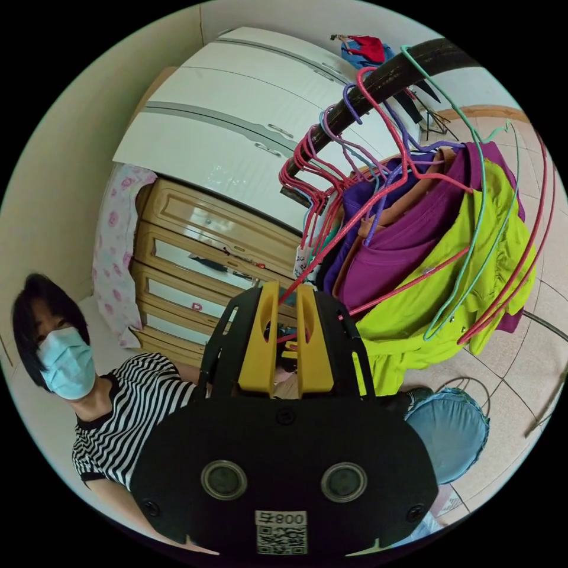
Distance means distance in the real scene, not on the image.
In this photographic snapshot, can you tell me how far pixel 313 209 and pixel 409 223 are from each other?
0.389 m

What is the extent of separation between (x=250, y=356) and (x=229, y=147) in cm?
198.8

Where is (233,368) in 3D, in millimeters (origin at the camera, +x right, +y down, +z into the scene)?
(-22, 34, 64)

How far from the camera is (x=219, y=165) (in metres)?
1.356

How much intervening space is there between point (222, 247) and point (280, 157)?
1212 mm

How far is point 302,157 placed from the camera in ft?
1.083

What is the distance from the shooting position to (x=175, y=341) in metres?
2.292

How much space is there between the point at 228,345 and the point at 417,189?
15.55 inches

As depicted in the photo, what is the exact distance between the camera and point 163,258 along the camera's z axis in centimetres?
177.1

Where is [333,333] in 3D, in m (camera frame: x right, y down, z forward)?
(0.024, 0.022, 0.080)

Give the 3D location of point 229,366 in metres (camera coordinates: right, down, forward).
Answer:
(-0.024, 0.033, 0.065)

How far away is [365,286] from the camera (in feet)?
1.116

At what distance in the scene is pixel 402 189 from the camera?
25.8 centimetres

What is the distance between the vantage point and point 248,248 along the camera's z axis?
1.977 m

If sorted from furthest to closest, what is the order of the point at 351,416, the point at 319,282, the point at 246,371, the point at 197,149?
1. the point at 197,149
2. the point at 319,282
3. the point at 246,371
4. the point at 351,416

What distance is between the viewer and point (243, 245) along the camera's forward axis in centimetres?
194.4

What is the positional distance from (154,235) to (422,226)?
2.331 m

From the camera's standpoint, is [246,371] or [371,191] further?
[371,191]

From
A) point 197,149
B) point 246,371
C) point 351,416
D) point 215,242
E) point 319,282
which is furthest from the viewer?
point 215,242

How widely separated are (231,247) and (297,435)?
2.073m

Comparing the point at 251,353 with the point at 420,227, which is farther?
the point at 420,227

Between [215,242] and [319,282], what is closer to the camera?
[319,282]

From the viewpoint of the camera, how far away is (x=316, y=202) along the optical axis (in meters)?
0.544
